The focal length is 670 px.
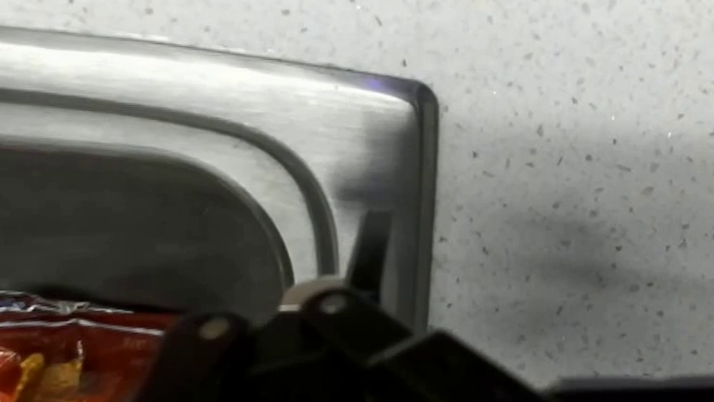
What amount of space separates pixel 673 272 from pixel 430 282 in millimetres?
89

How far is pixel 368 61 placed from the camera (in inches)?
8.95

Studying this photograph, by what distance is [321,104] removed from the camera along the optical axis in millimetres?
231

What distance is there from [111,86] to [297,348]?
0.510ft

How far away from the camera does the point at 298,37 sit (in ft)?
0.75

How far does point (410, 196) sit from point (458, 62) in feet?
0.16

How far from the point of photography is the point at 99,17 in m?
0.23

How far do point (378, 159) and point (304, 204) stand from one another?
0.105 feet

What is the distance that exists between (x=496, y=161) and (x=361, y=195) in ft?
0.16

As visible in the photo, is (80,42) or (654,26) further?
(80,42)

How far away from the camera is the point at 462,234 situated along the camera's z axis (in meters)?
0.24

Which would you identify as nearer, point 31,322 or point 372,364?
point 372,364

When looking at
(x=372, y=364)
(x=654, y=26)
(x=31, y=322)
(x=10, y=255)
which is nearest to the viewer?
(x=372, y=364)

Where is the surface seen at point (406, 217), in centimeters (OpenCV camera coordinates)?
(1.8, 0.6, 23.9)

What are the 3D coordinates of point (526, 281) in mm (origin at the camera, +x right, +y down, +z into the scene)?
(62, 30, 242)

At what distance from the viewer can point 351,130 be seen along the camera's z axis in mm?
233

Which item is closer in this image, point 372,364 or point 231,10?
point 372,364

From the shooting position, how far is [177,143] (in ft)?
0.81

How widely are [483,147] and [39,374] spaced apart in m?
0.25

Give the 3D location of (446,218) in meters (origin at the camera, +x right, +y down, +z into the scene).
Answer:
(0.032, 0.006, 0.239)

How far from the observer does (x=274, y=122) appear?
235 millimetres

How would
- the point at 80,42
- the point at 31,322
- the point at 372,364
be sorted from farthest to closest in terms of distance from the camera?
the point at 31,322, the point at 80,42, the point at 372,364

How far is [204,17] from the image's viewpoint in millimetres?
230
